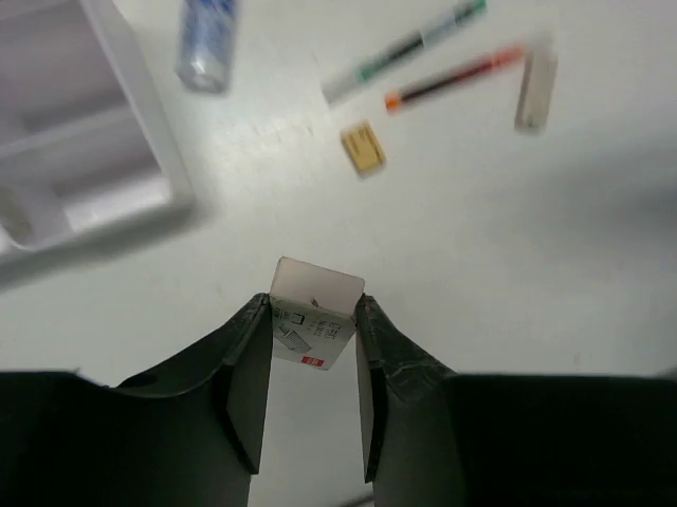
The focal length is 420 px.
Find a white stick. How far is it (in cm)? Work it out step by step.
Position in the image: (534, 90)
Endpoints: (529, 132), (545, 47)
Size in the image = √((545 − 529)² + (132 − 47)²) = 86 px
Real size ≈ 6.8 cm
Depth = focal length × real size / size in the image = 420 × 6.8 / 86 = 33.2 cm
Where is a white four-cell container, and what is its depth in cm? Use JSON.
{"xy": [143, 160], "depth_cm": 30.0}
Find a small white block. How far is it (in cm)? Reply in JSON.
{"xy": [314, 315], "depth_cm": 13.7}
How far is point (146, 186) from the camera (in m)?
0.302
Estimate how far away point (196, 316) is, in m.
0.316
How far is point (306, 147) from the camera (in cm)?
31.4
